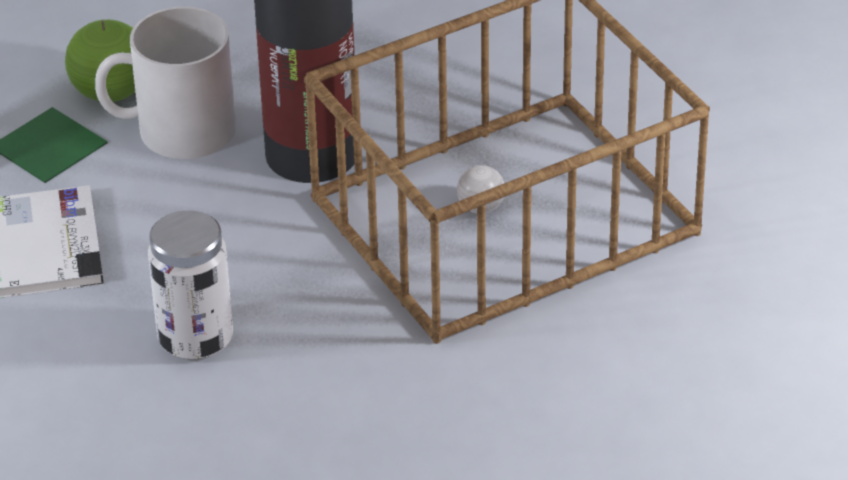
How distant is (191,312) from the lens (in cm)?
230.3

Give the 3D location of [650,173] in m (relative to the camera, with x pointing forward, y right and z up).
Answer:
(2.505, 0.209, 0.061)

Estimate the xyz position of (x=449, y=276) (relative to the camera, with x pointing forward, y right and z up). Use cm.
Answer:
(242.1, 2.3, -3.3)

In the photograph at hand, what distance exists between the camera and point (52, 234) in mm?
2454

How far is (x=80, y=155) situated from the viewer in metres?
2.55

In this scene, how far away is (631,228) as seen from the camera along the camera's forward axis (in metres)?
2.47

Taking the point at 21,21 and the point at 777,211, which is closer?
the point at 777,211

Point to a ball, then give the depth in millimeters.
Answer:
[478,183], 2455 millimeters

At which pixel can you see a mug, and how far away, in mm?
(178, 82), 2490 mm

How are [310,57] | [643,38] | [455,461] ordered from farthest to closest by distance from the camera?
[643,38] > [310,57] > [455,461]

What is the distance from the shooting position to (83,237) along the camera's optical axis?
245.0 centimetres

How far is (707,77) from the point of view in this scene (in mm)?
2630

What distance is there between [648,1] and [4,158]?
2.175ft

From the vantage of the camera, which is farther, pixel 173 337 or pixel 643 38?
pixel 643 38

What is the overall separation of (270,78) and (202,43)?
0.14 m

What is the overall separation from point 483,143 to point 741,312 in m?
0.33

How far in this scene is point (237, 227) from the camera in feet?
8.12

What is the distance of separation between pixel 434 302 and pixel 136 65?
39.3cm

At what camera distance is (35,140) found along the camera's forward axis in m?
2.57
